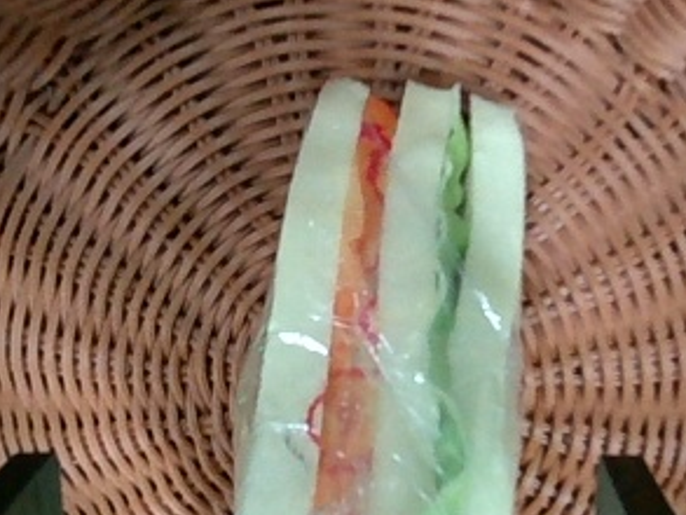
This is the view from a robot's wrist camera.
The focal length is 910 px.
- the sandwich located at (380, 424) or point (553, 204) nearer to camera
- the sandwich located at (380, 424)
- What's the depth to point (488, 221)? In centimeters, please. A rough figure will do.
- 19 centimeters
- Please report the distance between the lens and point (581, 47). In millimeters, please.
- 217 millimeters
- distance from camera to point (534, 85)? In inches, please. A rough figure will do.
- 9 inches
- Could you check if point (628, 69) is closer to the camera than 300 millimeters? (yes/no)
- yes
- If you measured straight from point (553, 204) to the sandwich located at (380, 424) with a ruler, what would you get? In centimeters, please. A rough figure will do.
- 8 centimeters
